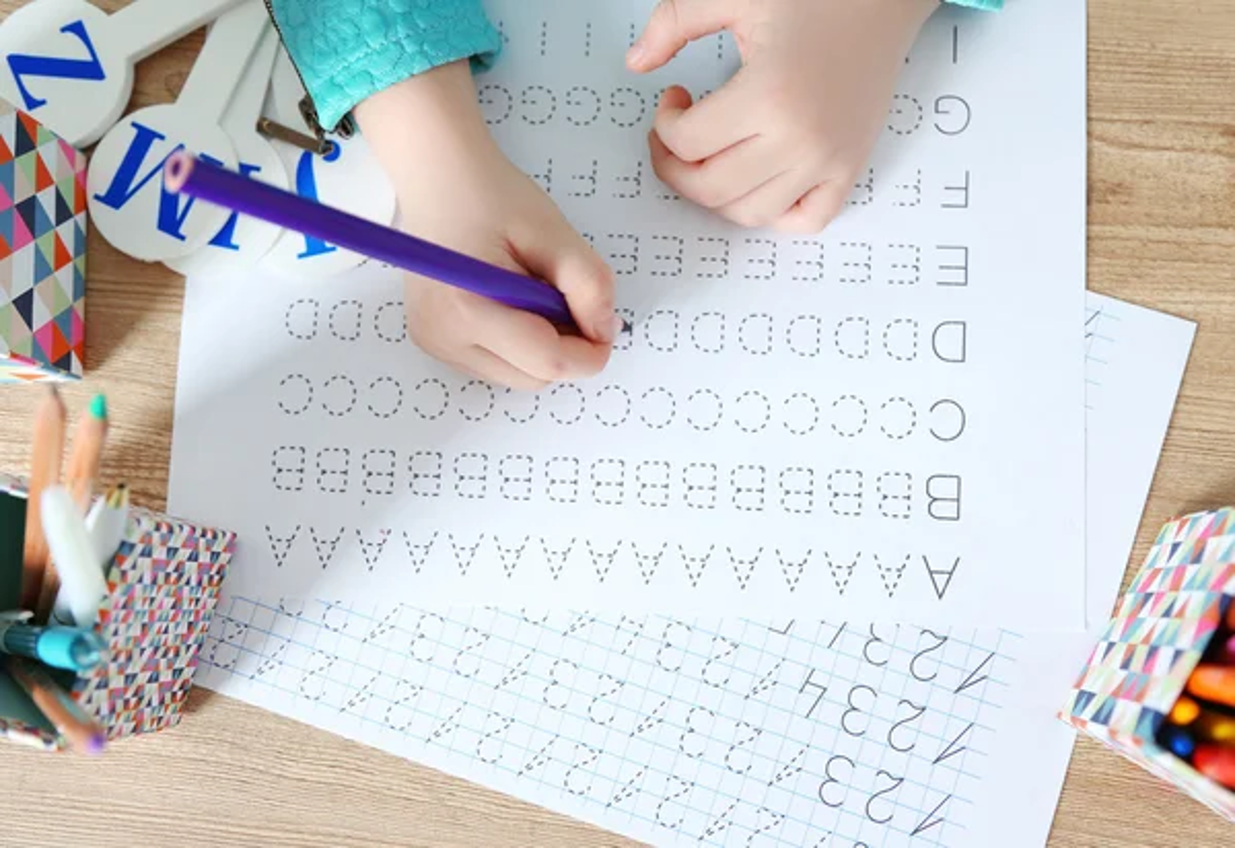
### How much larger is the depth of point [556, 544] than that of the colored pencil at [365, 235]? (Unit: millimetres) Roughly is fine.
126 mm

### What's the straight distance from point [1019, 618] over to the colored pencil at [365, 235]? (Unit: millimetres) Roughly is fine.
258 mm

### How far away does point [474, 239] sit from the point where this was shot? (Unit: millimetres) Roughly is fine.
549 mm

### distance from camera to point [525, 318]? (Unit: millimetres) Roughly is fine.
535 mm

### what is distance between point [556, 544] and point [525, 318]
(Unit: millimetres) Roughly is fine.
79 mm

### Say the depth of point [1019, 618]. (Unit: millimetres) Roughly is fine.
558 mm

